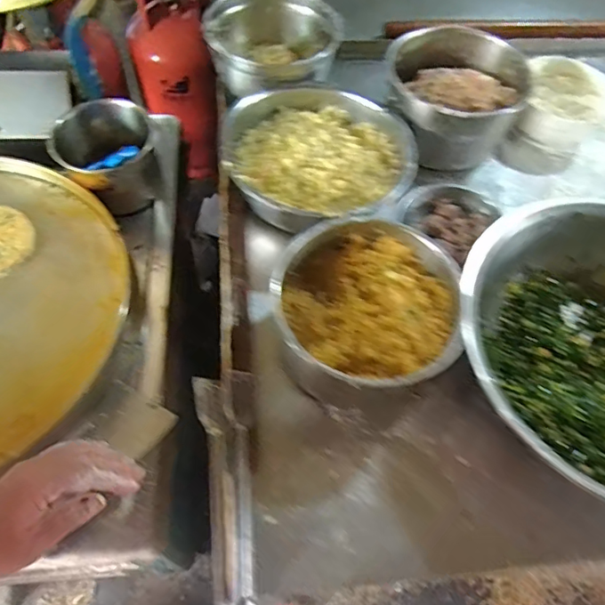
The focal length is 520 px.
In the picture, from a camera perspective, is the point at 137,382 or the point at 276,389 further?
the point at 137,382

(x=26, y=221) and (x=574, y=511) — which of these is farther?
(x=26, y=221)

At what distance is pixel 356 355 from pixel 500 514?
0.237m

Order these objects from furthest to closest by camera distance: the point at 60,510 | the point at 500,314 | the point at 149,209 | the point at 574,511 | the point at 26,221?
1. the point at 149,209
2. the point at 26,221
3. the point at 500,314
4. the point at 574,511
5. the point at 60,510

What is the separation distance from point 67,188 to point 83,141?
0.088m

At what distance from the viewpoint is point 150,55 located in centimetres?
139.3

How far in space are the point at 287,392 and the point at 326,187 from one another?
282 millimetres

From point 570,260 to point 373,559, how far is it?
1.530 ft

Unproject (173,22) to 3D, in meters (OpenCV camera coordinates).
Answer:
(-0.341, -0.738, 1.382)

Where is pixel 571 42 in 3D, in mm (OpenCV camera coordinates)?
(512, -495, 998)

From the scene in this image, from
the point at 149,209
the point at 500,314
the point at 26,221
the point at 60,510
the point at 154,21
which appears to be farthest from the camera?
the point at 154,21

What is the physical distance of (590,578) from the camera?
4.059 feet

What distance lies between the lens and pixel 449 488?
1.952 feet

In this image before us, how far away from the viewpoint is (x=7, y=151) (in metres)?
0.835

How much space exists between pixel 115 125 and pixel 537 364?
2.309 feet

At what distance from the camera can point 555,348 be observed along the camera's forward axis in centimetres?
64.8

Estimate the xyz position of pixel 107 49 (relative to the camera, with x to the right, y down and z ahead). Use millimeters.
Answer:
(-501, -649, 1343)

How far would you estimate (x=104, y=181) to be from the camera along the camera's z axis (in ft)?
2.576

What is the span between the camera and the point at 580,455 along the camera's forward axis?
546 mm

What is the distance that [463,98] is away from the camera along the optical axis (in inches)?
31.12

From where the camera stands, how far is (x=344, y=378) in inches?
21.08

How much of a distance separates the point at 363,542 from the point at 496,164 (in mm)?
614

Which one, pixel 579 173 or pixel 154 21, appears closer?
pixel 579 173
